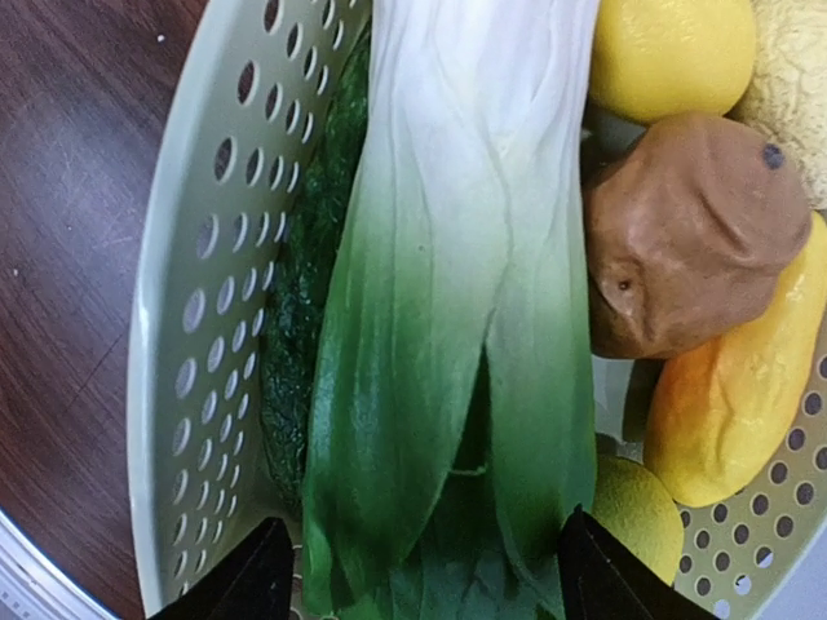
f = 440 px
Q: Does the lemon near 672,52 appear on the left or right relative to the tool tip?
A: right
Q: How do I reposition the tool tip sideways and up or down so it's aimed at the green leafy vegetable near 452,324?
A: 0.4 centimeters to the right / 5.3 centimeters up
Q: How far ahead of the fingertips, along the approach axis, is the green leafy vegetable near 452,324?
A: 0.6 centimeters
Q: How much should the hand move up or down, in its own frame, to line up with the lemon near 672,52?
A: 11.3 centimeters up
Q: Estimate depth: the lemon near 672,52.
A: 8.8 centimeters
